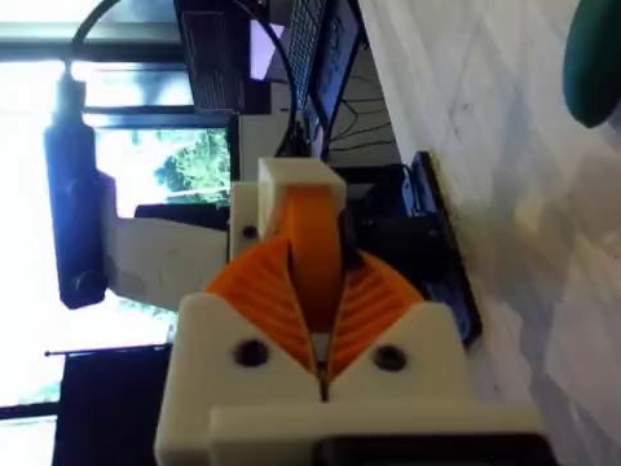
In the real scene, the point at (x=538, y=153) and the point at (x=410, y=356) are separated by 21 cm, point to point.
In the real scene, the point at (x=168, y=82) and the point at (x=606, y=25) are separated by 329 cm, point to point.
In the real scene, the point at (x=47, y=390) and the point at (x=488, y=241) are separated by 228 cm, point to point.
